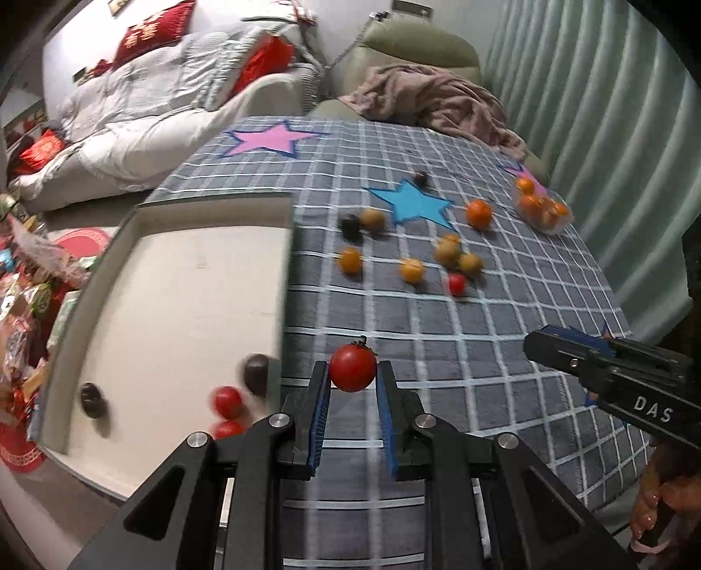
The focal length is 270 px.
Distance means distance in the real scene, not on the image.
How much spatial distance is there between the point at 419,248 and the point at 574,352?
0.658 feet

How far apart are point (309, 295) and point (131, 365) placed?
0.553ft

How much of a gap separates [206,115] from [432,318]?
1.19 metres

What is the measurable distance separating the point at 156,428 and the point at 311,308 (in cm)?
15.9

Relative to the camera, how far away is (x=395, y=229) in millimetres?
299

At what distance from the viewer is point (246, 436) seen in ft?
0.23

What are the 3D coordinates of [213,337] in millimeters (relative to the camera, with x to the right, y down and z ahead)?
(-110, 29, 190)

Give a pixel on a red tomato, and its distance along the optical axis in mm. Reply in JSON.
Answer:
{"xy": [353, 367], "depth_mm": 111}

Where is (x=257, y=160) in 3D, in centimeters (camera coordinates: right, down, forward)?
(-15.8, -23.0, 38.3)

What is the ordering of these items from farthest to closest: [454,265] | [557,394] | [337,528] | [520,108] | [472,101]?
[520,108] > [472,101] > [454,265] > [557,394] > [337,528]

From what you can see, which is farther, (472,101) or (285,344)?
(472,101)

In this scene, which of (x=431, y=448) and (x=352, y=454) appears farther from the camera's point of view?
(x=352, y=454)

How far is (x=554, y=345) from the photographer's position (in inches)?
4.77

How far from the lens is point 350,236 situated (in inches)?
10.86

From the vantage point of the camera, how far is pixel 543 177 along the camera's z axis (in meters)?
0.80

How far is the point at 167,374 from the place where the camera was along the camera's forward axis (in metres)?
0.16

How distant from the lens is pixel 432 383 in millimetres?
192

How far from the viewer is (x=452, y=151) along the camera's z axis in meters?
0.51
